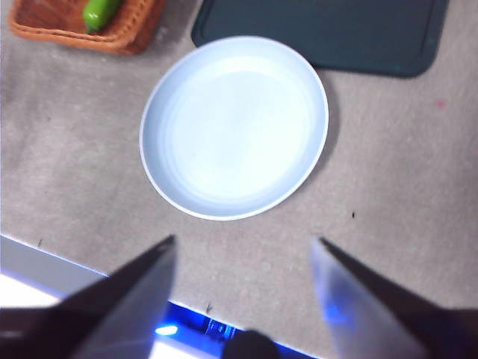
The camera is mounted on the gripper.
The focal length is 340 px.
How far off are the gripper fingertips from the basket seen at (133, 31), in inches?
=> 12.7
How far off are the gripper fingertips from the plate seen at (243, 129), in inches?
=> 10.0
